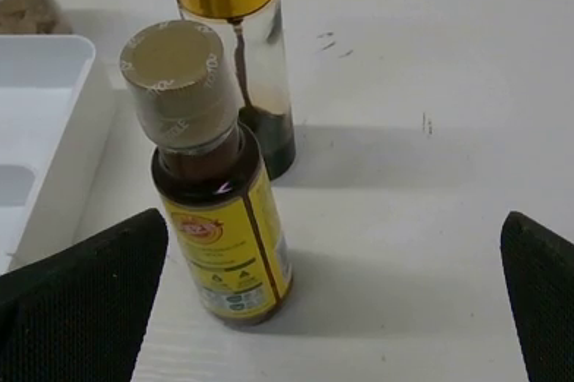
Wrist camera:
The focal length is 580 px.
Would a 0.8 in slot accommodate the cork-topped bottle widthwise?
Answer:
nope
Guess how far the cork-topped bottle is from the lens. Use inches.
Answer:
7.0
